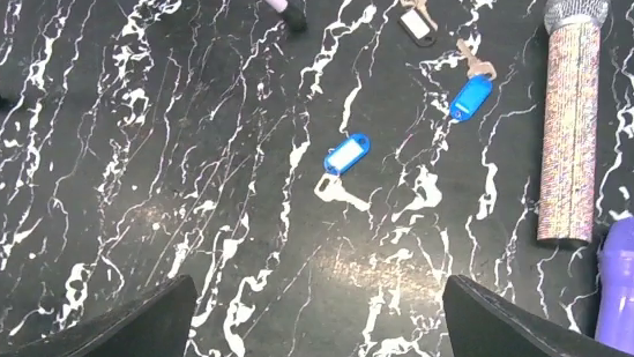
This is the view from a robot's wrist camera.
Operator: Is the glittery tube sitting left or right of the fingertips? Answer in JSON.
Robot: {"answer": "right"}
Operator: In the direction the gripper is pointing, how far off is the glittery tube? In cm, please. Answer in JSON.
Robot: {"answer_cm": 20.6}
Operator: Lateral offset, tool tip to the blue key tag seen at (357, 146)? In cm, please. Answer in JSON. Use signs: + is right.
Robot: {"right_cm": 3.3}
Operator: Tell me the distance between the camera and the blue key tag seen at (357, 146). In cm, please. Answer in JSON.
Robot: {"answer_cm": 42.3}
